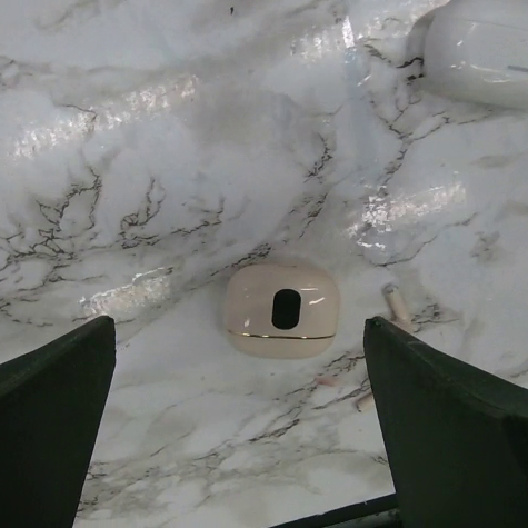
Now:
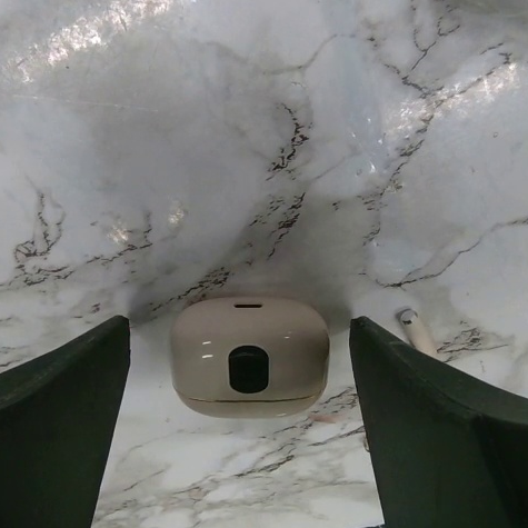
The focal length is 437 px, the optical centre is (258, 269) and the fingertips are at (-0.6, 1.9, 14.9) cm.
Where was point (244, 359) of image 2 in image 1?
[284, 300]
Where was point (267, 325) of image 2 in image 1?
[301, 277]
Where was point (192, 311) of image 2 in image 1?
[246, 269]
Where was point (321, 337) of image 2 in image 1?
[336, 291]
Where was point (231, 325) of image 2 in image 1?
[277, 275]
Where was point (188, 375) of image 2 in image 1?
[240, 314]
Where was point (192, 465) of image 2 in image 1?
[214, 427]
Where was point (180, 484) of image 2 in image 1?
[201, 449]
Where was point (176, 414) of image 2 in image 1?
[210, 372]
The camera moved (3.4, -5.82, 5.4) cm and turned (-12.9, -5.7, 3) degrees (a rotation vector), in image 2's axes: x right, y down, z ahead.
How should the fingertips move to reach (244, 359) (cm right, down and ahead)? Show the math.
Match in image 1: (284, 300)
Lens distortion: small
With the camera's turn undone = (284, 300) rotated by (12.9, 5.7, -3) degrees = (328, 198)
Shift in y = 198 - 359 = -161 px
Pixels from centre = 198 - 269 = -71 px
Depth = (focal length · move down - pixels from centre · move ahead) / shift = (437 · (-5.82) - (-71) · 5.4) / (-161) = (-2543.34 - (-383.4)) / (-161) = -2159.94 / (-161) = 13.4 cm
Right of the camera = (x - centre x) · depth / focal length = (244 - 258) · 13.4 / 437 = -0.4 cm
Down from the camera = (y - centre y) · depth / focal length = (359 - 269) · 13.4 / 437 = 2.8 cm
Offset = (right, down, depth) - fingertips = (-0.4, 2.8, 13.4) - (-0.6, 1.9, 14.9) = (0.2, 0.9, -1.5) cm
If I closed now, would that point be between the fingertips? yes
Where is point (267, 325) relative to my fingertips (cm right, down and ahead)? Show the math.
Match in image 1: (301, 277)
Lens distortion: small
With the camera's turn undone = (301, 277) rotated by (12.9, 5.7, -3) degrees = (345, 173)
Shift in y = 173 - 325 = -152 px
Pixels from centre = 173 - 269 = -96 px
Depth = (focal length · move down - pixels from centre · move ahead) / shift = (437 · (-5.82) - (-96) · 5.4) / (-152) = (-2543.34 - (-518.4)) / (-152) = -2024.94 / (-152) = 13.3 cm
Right of the camera = (x - centre x) · depth / focal length = (267 - 258) · 13.3 / 437 = 0.3 cm
Down from the camera = (y - centre y) · depth / focal length = (325 - 269) · 13.3 / 437 = 1.7 cm
Offset = (right, down, depth) - fingertips = (0.3, 1.7, 13.3) - (-0.6, 1.9, 14.9) = (0.9, -0.2, -1.6) cm
If I closed now, would that point be between the fingertips? maybe
